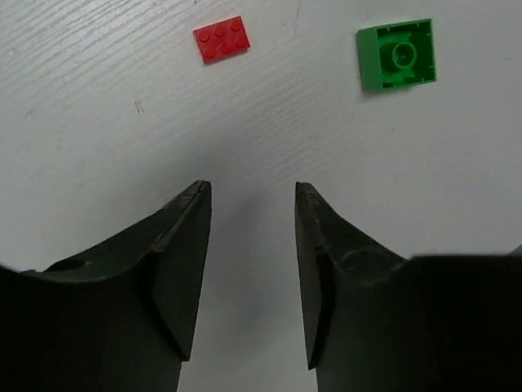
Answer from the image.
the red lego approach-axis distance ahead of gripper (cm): 8.2
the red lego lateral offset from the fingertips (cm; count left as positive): 1.6
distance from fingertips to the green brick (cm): 11.5
